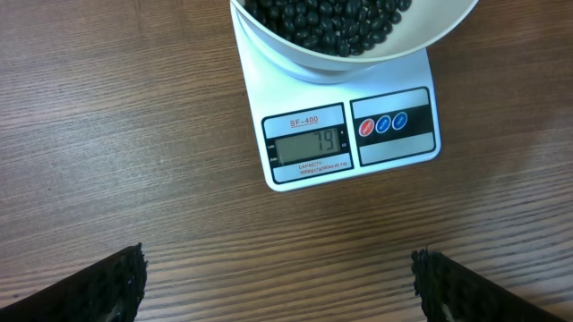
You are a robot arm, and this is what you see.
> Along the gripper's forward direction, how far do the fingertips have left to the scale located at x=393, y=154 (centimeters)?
Roughly 15.0 cm ahead of the tips.
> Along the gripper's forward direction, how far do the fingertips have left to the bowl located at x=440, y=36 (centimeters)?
Roughly 9.7 cm ahead of the tips.
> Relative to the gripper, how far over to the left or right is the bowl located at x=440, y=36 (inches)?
3.2 in to the right, more or less.
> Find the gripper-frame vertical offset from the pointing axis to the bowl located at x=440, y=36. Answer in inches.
The gripper's vertical error to the bowl located at x=440, y=36, expressed in its own frame, is 2.5 in up.
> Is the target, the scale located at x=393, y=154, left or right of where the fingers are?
Right, that's it.
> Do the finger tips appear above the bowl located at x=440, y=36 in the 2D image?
No.
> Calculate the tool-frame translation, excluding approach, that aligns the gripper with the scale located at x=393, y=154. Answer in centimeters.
Shift 8.9 cm to the right and 2.9 cm down.
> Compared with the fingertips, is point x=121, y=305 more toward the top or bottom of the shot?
Point x=121, y=305 is nearer the bottom of the shot than the fingertips.
